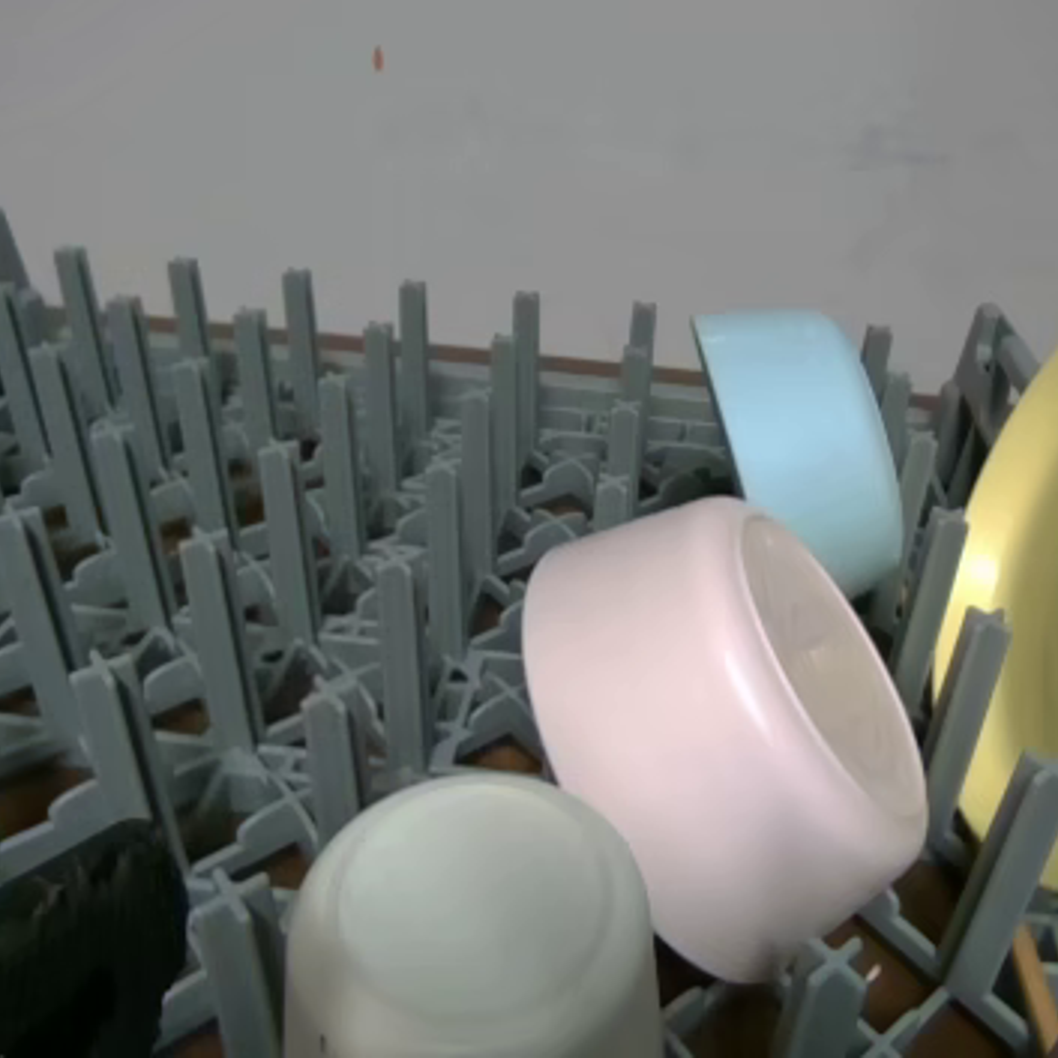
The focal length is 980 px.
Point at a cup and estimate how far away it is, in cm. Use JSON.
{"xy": [466, 915], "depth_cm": 15.2}
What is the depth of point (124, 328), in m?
0.413
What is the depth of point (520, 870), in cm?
15.9
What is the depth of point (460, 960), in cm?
14.5
